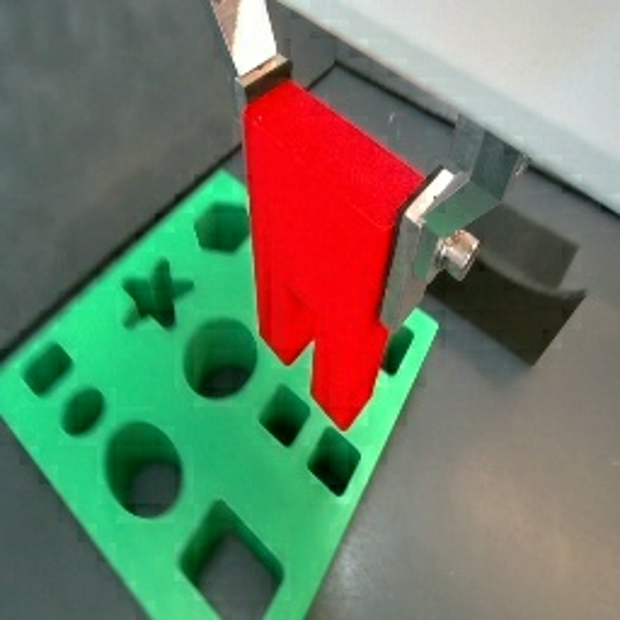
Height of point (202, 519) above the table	0.05 m
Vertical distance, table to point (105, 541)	0.05 m
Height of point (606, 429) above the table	0.00 m
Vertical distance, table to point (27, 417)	0.05 m
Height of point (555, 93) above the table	0.25 m
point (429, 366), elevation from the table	0.00 m
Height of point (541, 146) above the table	0.24 m
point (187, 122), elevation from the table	0.04 m
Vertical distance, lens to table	0.28 m
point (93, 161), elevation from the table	0.05 m
